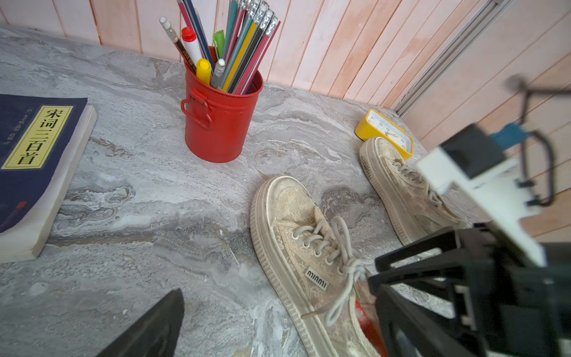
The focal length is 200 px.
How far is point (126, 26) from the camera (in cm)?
36.3
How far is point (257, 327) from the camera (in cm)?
21.2
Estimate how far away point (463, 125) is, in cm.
61.3
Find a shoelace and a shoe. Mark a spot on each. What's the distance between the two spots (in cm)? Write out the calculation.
Shoelace: pixel (351, 269), depth ≈ 18.3 cm
Shoe: pixel (312, 267), depth ≈ 21.2 cm
Gap across the image ≈ 3.3 cm
Depth gap = 21.2 − 18.3 = 2.9 cm
Distance = √(gap across the image² + depth gap²) = √(3.3² + 2.9²) = 4.4 cm
